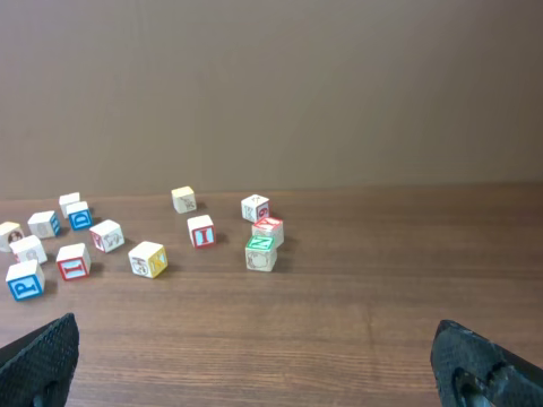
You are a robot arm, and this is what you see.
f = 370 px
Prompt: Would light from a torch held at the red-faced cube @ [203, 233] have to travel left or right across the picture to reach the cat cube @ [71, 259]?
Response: Left.

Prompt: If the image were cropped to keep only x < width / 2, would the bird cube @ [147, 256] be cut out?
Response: No.

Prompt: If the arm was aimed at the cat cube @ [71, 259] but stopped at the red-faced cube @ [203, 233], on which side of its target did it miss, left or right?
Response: Right.

